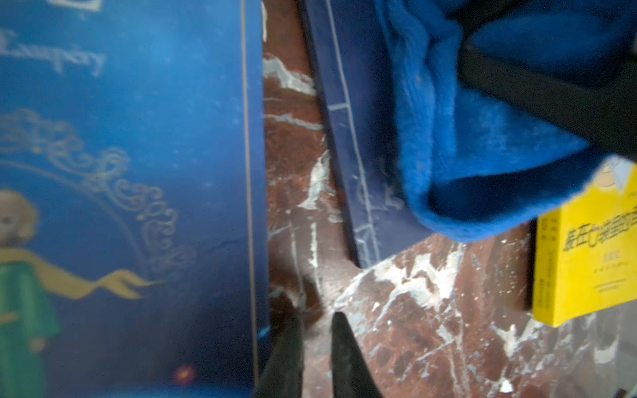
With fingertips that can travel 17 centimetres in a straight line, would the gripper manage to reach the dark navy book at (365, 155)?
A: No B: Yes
B: Yes
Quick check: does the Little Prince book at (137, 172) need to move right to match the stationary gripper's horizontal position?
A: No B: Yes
B: Yes
